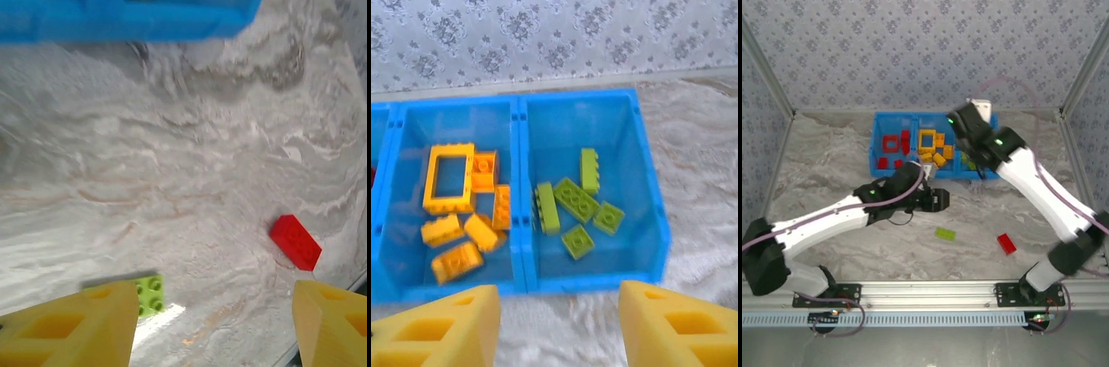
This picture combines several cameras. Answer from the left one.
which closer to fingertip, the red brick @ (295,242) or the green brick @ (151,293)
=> The green brick.
